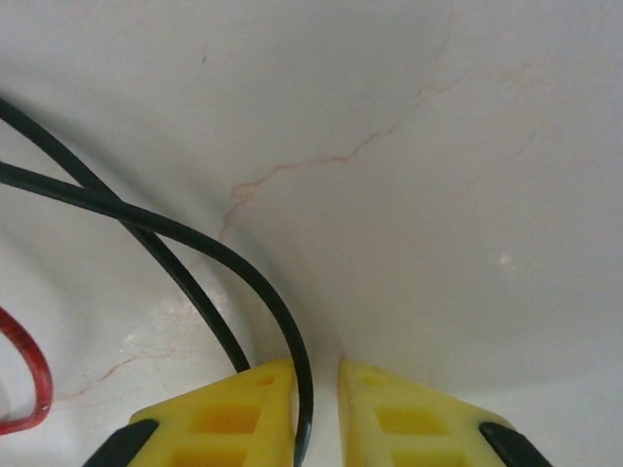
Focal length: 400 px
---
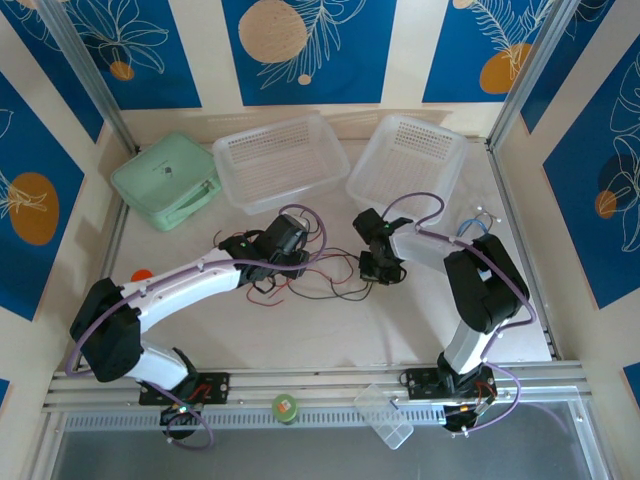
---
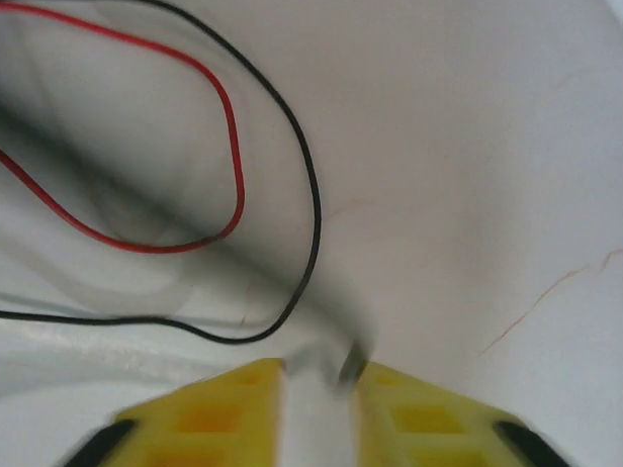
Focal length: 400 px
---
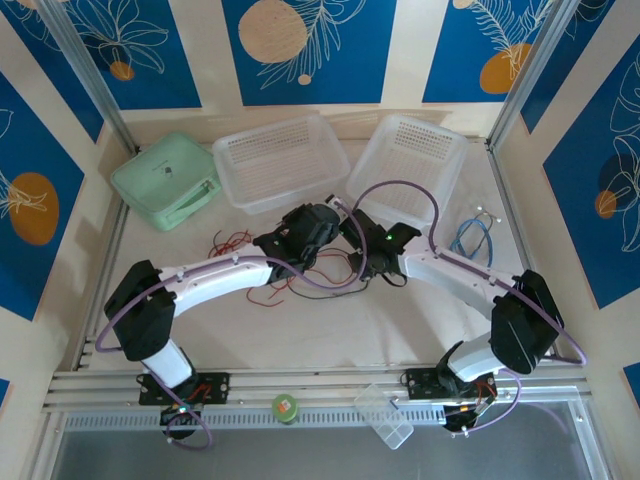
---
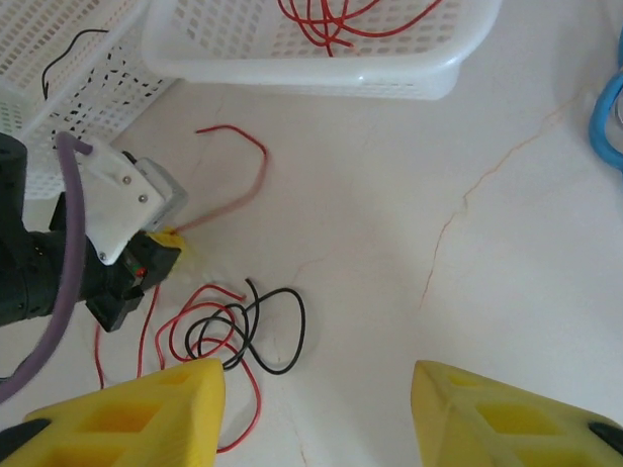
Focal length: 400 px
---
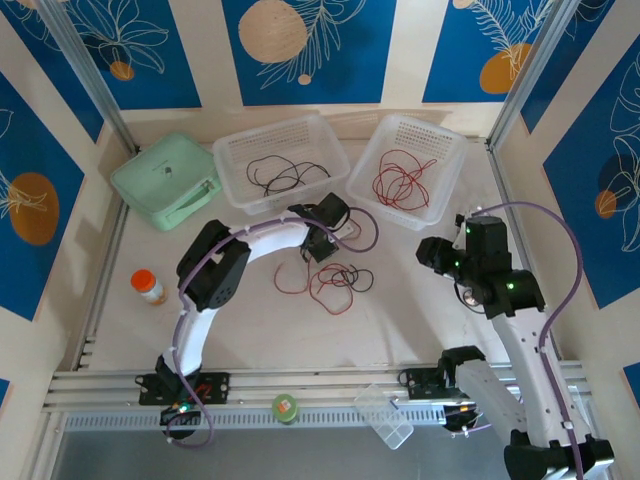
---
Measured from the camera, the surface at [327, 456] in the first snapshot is 4.0 in away.
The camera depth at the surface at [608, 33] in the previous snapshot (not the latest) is 10.3 in.
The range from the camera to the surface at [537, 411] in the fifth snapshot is 2.7 in.
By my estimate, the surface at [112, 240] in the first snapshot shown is 3.2 in from the camera.
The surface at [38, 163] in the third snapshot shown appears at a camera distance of 6.6 in.
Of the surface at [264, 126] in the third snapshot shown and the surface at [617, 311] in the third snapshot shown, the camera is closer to the surface at [264, 126] in the third snapshot shown.
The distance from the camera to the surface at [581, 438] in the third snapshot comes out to 8.4 in.
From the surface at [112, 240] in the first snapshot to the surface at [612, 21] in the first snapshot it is 3.8 in.
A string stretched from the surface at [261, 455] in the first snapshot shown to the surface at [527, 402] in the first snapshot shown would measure 2.7 in.
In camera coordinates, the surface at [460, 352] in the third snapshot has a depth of 7.9 in.
